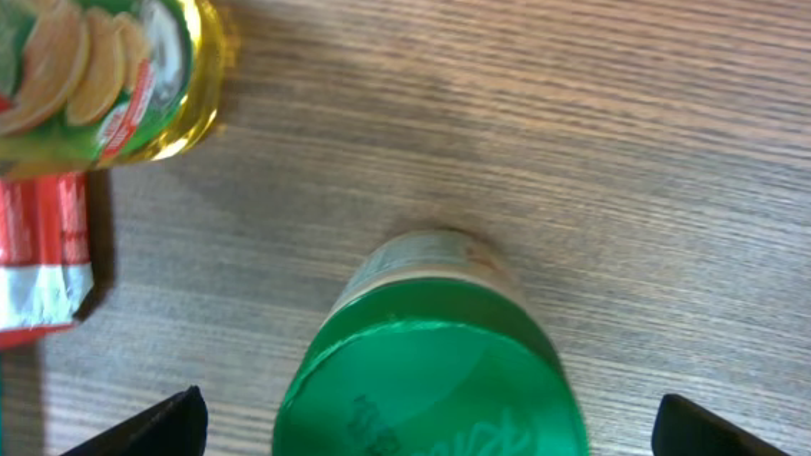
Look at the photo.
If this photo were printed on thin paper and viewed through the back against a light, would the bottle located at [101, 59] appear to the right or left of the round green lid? right
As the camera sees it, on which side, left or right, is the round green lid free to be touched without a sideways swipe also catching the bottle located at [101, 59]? right
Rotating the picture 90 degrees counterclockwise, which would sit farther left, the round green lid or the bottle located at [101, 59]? the bottle
